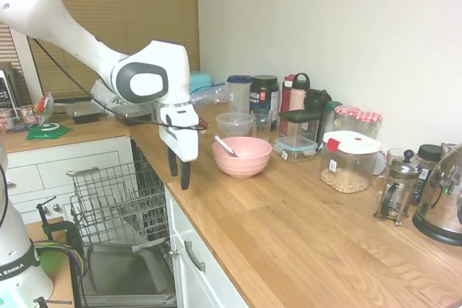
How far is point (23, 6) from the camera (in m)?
0.512
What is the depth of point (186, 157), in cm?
73.8
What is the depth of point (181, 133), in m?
0.716
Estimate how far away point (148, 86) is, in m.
0.668
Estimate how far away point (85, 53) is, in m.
0.688
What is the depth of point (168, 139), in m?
0.822
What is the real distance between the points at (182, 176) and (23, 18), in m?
0.440
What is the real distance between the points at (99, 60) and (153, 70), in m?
0.151
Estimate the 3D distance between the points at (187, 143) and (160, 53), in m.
0.199
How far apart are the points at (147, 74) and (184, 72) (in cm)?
9.3
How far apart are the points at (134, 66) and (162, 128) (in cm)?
22.0
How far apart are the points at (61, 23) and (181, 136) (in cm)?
30.7
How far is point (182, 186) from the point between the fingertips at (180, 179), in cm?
4.8
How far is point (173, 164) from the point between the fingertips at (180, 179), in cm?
5.0
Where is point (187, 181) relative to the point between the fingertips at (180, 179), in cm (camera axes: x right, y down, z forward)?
2.6, 0.8, -4.3
